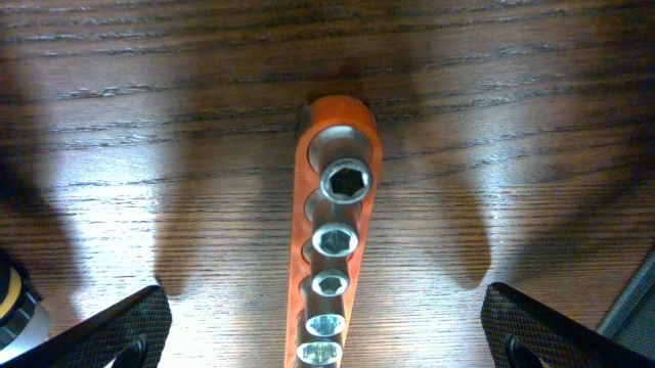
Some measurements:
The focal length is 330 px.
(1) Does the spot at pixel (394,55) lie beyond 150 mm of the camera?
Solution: no
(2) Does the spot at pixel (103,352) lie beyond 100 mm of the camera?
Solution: no
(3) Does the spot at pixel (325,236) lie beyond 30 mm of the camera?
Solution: yes
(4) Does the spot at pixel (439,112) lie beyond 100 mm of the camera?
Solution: no
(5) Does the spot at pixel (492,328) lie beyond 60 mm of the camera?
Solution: yes
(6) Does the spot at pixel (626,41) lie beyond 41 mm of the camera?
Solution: yes
